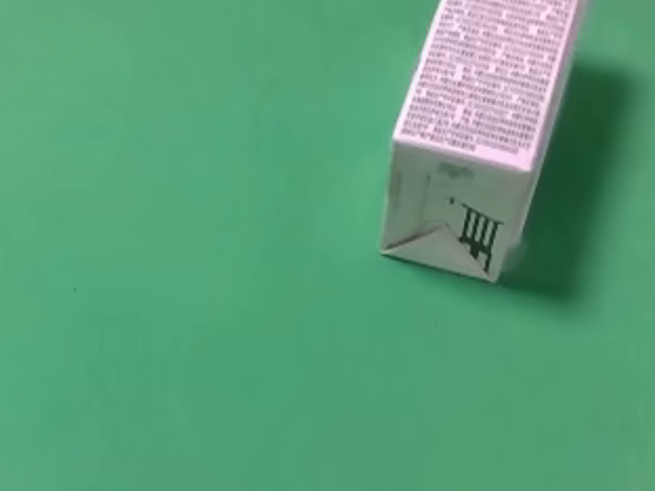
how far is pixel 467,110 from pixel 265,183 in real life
8.8 cm
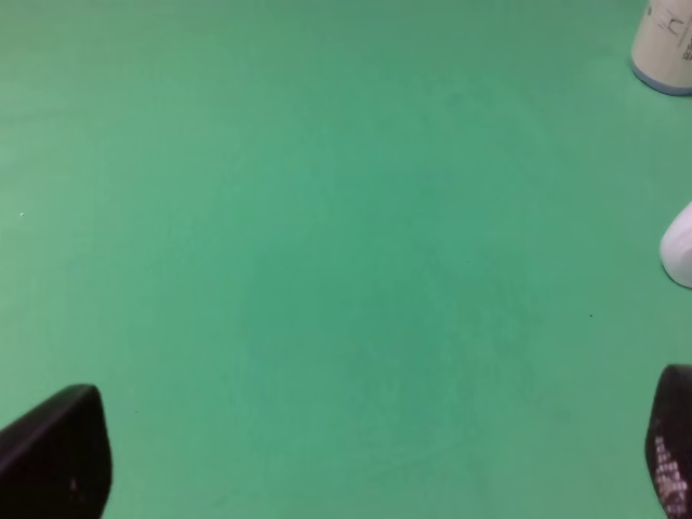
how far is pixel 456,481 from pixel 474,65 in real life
31.4 cm
